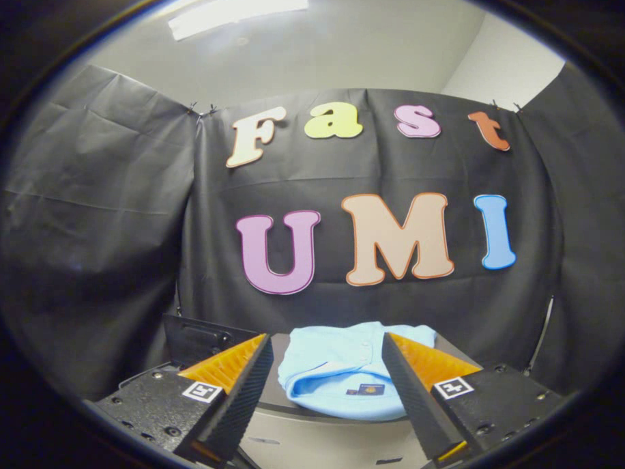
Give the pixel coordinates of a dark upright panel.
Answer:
(200, 341)

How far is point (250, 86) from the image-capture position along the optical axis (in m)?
0.975

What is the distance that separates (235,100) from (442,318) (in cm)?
142.6

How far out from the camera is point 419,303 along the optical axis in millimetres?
540

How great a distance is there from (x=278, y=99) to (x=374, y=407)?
3.769 feet

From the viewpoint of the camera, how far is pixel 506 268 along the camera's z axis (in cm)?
50.0

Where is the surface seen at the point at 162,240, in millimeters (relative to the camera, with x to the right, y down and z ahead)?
(-504, 16, 625)

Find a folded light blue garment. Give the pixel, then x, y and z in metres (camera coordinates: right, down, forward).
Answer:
[337,378], at (0.025, 0.192, 0.208)

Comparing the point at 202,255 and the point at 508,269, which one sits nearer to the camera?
the point at 508,269

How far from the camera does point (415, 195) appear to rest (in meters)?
0.606

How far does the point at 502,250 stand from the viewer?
20.32 inches

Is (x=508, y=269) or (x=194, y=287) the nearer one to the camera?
(x=508, y=269)

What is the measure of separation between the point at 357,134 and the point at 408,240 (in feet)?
1.492

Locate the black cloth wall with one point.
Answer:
(95, 229)

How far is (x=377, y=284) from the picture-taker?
0.576 meters

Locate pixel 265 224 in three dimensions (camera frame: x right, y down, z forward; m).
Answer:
(-0.147, -0.035, 0.689)

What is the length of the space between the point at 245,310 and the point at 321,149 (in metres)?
0.658

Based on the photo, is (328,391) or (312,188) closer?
(328,391)

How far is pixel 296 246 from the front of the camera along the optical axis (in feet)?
2.136

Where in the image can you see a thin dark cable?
[542,330]

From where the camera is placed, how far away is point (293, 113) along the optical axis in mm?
784
